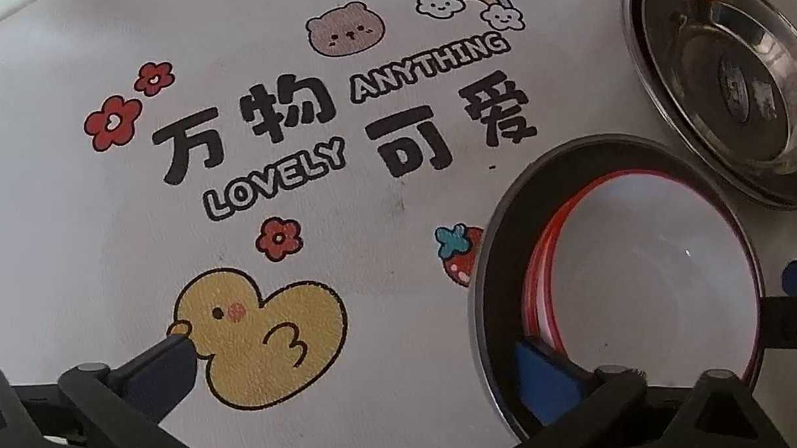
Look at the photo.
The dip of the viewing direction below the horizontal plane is 72 degrees.
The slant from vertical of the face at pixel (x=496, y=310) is 82 degrees.
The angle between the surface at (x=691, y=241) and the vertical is 50 degrees.
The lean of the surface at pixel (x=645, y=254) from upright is 69 degrees.
